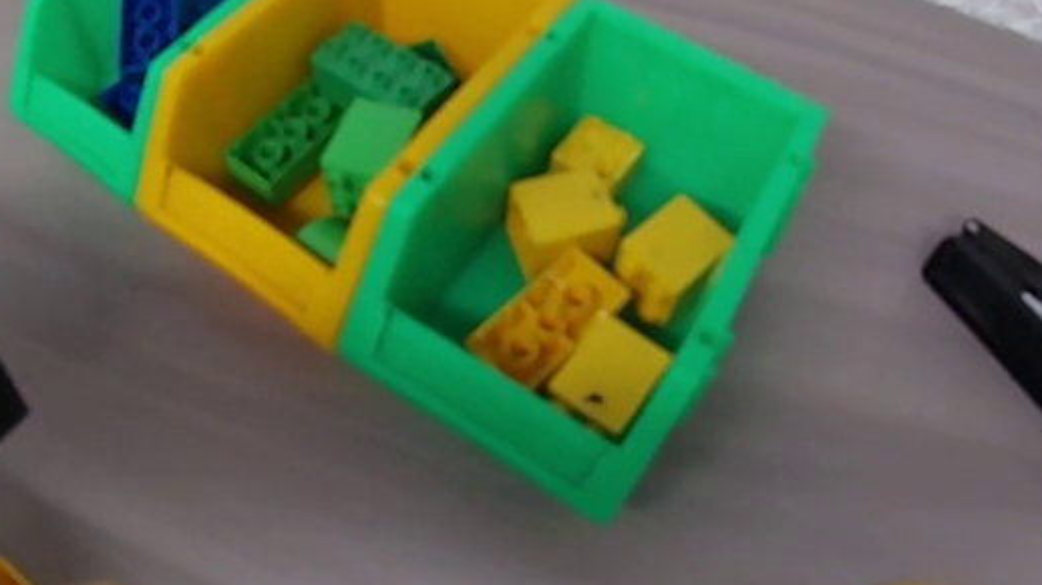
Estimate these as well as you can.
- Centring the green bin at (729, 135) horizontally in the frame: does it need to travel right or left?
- left
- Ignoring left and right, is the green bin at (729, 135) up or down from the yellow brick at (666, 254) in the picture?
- up
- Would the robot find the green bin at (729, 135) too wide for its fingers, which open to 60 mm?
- yes
